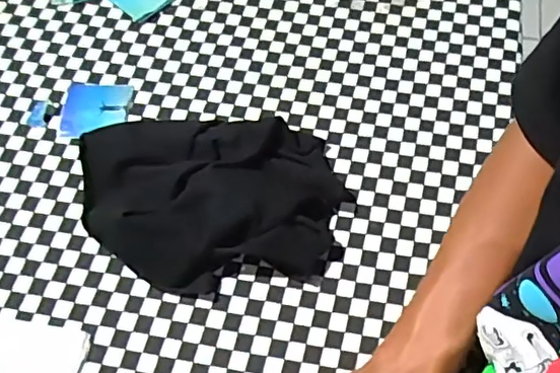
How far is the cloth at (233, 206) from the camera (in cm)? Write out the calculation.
Edges: (82, 206), (354, 201)
Actual size ≈ 22.9 cm
Size in pixels = √((354 - 82)² + (206 - 201)²) = 272 px
Focal length ≈ 570 px
Distance = focal length × actual size / size in pixels = 570 × 22.9 / 272 = 48.0 cm
